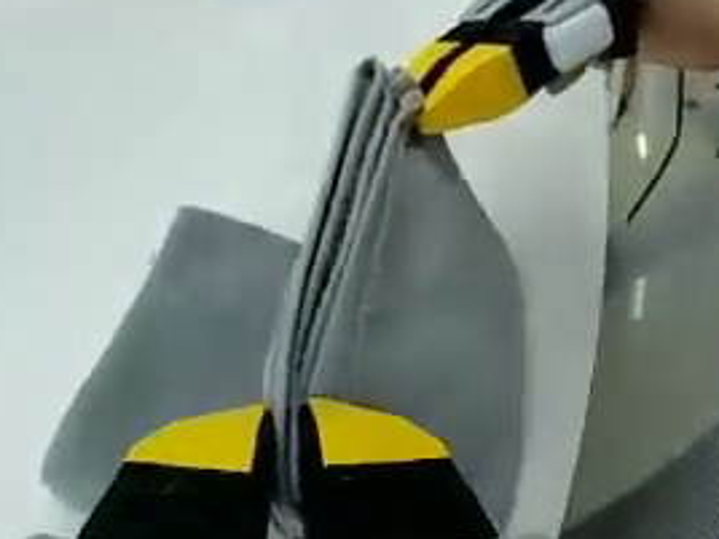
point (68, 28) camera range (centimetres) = 39.7
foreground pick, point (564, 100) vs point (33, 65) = point (33, 65)
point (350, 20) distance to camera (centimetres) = 52.1
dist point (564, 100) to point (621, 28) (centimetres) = 33.1
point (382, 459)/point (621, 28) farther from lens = point (621, 28)
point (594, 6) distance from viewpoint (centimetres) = 20.6
